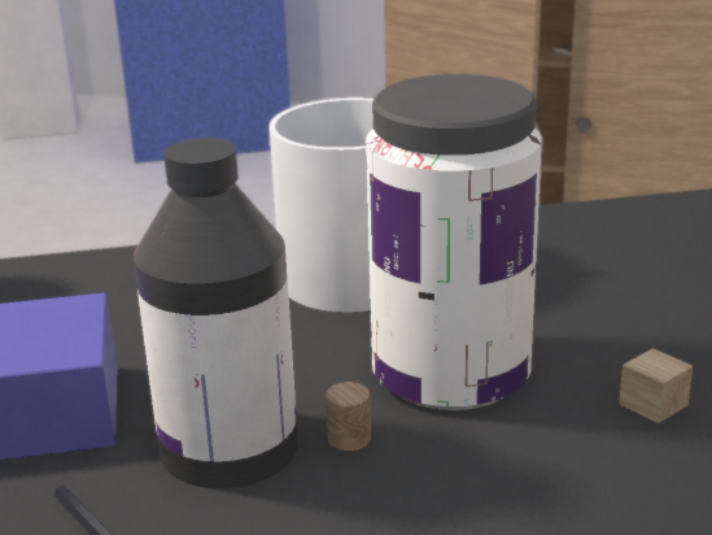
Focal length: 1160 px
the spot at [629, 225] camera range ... 753 millimetres
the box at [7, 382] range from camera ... 520 millimetres
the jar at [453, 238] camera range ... 518 millimetres
